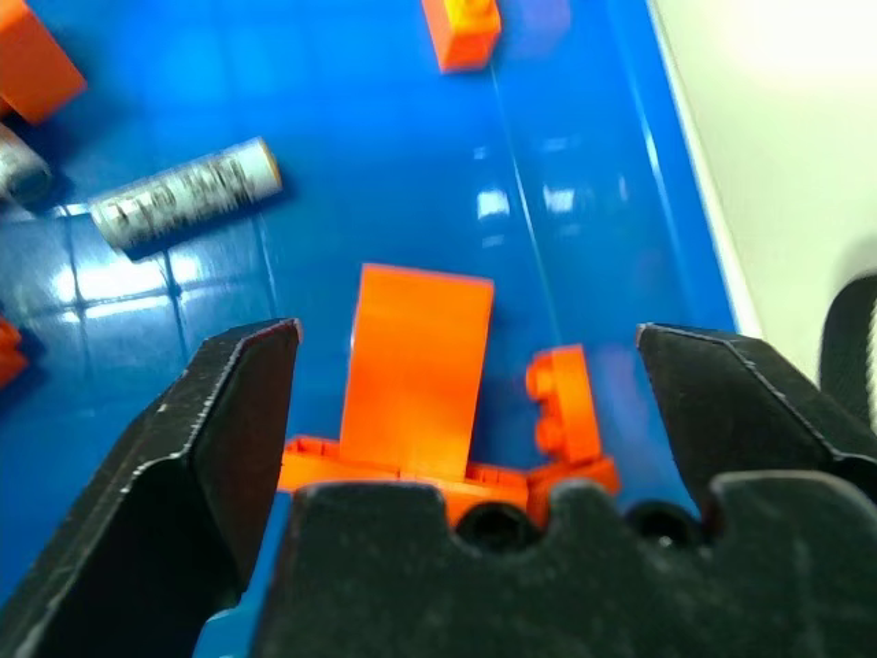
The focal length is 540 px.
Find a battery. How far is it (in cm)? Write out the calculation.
Location: (156, 206)
Opposite edges: (97, 228), (276, 163)
Span in the image = sqrt((276 - 97)^2 + (228 - 163)^2) = 190 px
Physical span ≈ 4.8 cm
Distance from the camera = focal length * physical span / span in the image = 540 * 4.8 / 190 = 13.6 cm
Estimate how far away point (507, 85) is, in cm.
17.3
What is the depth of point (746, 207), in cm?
18.1
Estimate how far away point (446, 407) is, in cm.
12.8
